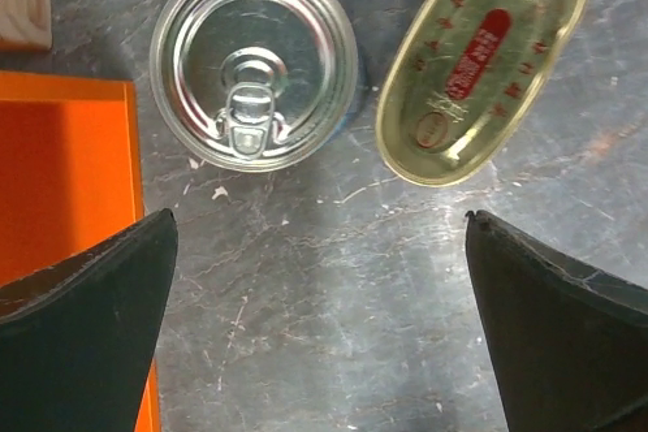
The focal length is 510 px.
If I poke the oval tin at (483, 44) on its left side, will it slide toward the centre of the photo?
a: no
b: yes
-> a
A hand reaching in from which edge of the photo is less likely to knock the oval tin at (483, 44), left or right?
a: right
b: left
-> b
